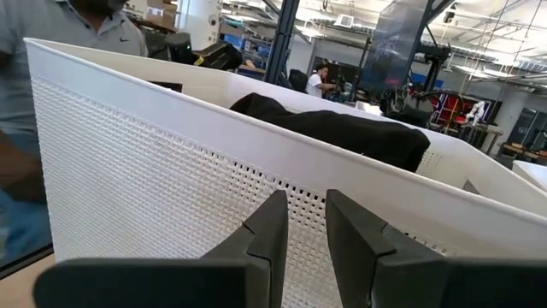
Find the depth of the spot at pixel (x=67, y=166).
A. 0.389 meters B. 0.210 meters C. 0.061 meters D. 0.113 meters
B
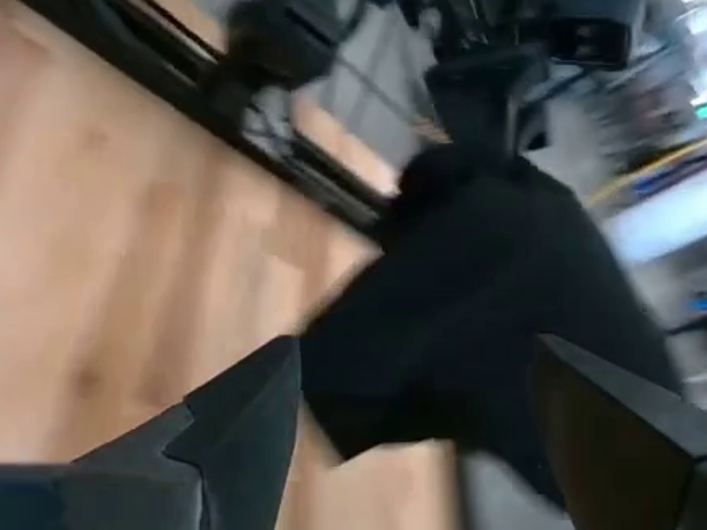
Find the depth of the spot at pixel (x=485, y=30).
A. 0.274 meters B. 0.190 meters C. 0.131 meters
A
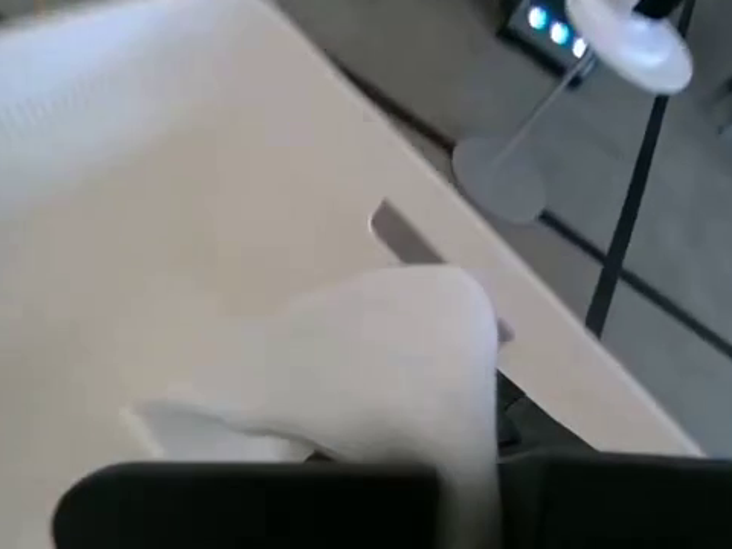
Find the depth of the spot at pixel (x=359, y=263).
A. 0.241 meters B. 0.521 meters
A
